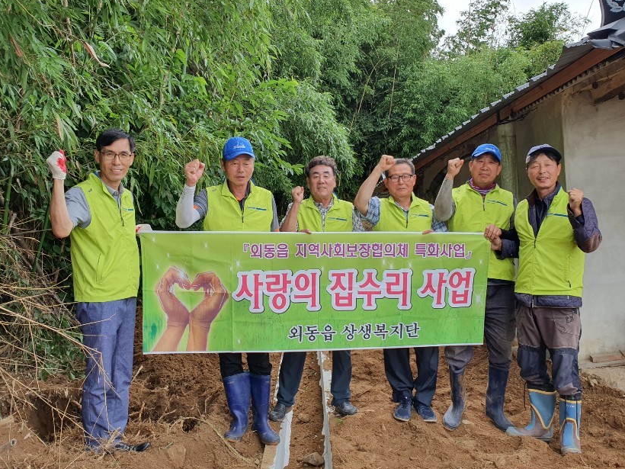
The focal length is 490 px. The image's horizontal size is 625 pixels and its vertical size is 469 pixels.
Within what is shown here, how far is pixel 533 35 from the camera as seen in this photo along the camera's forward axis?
65.5 feet

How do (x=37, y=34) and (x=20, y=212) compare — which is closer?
(x=37, y=34)

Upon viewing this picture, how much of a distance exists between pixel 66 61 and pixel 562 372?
394 centimetres

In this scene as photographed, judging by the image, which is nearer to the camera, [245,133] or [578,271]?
[578,271]

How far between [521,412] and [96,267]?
370 cm

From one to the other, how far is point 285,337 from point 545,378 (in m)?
1.94

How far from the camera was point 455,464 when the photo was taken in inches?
133

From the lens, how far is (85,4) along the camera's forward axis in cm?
374

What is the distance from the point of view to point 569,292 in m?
3.41

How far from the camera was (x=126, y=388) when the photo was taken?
345 centimetres

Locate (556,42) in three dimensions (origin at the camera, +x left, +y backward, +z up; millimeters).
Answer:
(-8473, -17046, 6661)

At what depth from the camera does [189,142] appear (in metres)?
4.60

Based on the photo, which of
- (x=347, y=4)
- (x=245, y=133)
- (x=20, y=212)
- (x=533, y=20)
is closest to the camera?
(x=20, y=212)

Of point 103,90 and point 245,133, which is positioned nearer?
point 103,90

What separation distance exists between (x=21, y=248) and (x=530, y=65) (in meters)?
16.6

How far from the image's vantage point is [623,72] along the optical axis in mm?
4300

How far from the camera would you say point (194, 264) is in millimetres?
3529

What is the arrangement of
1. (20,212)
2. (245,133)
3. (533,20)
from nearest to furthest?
(20,212) < (245,133) < (533,20)

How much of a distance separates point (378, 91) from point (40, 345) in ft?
43.1

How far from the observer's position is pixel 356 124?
14440 millimetres

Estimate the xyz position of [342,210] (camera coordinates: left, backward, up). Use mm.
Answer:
(-239, -3907, 187)

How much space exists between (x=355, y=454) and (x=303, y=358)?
2.62ft

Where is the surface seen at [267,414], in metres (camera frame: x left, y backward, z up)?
(0.35, -3.77, -1.38)
